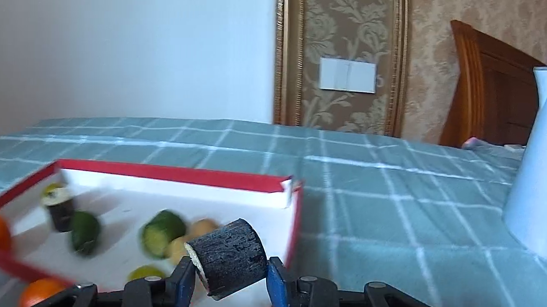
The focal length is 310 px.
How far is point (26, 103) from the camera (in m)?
0.855
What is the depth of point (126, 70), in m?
0.837
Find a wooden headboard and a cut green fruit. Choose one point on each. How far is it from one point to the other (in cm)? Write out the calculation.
Wooden headboard: at (483, 92), depth: about 73.1 cm
Cut green fruit: at (167, 227), depth: about 24.9 cm
Gap across the image: about 93.4 cm
Depth gap = 73.1 - 24.9 = 48.2 cm
Distance = sqrt(gap across the image^2 + depth gap^2) = sqrt(93.4^2 + 48.2^2) = 105.1 cm
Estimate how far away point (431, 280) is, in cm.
22.1
